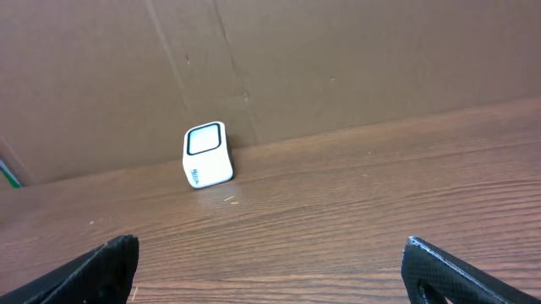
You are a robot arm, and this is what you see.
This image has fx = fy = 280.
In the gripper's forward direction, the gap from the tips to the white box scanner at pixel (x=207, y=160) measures 39.8 centimeters.
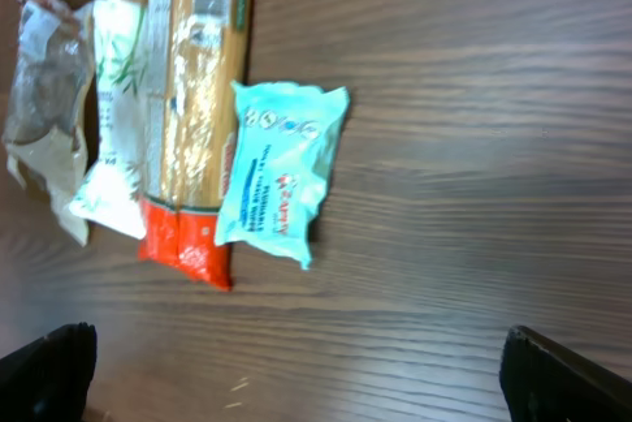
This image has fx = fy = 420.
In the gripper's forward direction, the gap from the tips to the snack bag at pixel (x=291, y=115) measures 20.9 centimeters.
